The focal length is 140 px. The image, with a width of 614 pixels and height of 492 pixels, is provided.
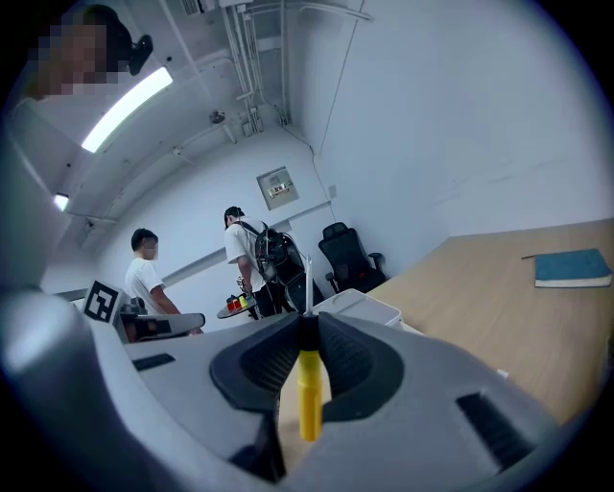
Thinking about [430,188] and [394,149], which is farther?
[394,149]

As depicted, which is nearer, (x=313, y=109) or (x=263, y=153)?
(x=313, y=109)

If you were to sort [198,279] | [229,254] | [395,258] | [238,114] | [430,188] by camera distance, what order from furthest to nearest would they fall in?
[198,279] → [238,114] → [395,258] → [229,254] → [430,188]

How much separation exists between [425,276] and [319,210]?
1.68 m

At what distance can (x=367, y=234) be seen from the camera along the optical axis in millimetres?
1607

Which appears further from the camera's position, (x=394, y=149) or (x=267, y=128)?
(x=267, y=128)

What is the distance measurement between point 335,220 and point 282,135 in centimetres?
163.7

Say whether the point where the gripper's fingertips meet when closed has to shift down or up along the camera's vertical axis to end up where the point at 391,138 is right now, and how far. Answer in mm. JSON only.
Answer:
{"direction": "up", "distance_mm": 717}

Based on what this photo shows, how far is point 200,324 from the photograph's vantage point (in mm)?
170

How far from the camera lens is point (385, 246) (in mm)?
1365

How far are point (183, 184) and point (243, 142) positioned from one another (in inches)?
48.63

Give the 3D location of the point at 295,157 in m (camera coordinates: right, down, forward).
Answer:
(-0.167, -1.301, 2.029)

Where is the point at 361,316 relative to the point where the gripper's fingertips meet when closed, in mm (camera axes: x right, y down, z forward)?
(143, 134, 218)

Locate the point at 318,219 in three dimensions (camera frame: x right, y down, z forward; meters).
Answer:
(0.158, -0.316, 2.020)

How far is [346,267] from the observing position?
69.88 inches

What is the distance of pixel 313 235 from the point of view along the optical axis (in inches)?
79.27

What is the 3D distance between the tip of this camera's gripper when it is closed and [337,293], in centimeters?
166.7

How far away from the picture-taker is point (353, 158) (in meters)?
1.22

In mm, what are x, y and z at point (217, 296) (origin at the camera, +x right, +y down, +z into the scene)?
(-1384, 843, 1946)

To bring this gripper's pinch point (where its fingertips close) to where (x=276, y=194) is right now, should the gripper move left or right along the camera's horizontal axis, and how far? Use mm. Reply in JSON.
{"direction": "left", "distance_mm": 428}

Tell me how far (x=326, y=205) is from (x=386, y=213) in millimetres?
1000

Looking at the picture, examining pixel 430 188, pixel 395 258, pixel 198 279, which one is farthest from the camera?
pixel 198 279

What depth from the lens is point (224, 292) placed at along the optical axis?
1.96 m

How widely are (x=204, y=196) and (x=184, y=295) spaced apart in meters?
1.67

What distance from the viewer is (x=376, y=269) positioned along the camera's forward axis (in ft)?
5.17

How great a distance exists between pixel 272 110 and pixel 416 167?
2236 mm

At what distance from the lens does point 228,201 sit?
6.417 ft
